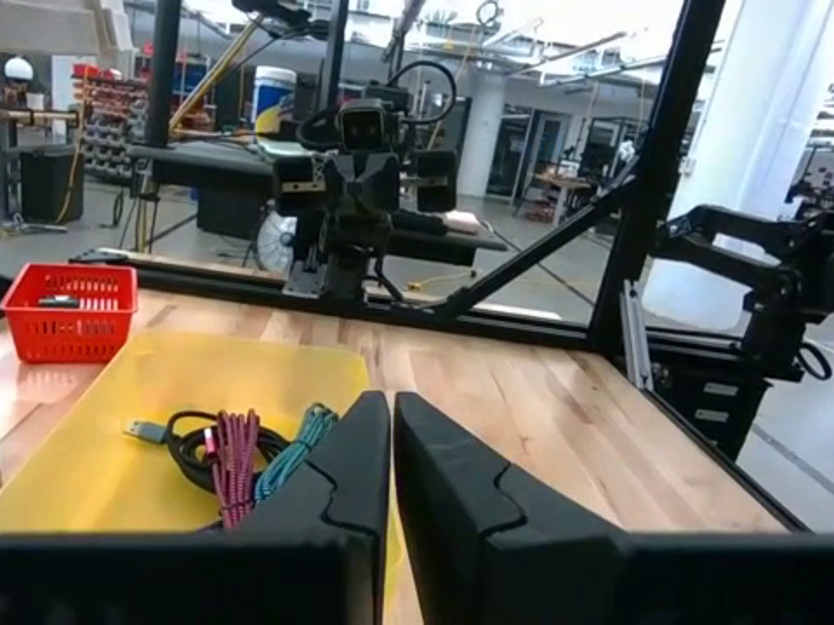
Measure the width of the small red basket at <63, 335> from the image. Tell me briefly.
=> 4.3 inches
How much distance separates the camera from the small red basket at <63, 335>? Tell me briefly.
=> I'd say 20.9 inches.
